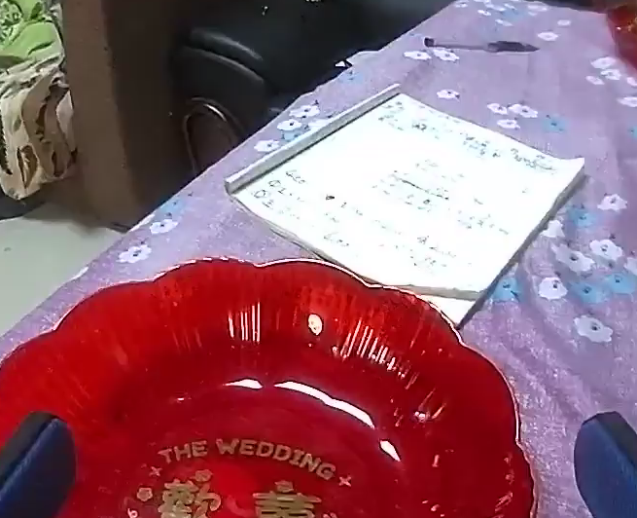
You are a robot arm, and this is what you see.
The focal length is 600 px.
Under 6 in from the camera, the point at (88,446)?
no
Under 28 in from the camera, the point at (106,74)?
no
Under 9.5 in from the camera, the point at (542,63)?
no
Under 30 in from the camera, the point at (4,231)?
no
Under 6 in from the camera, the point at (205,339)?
no
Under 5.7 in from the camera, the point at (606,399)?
no
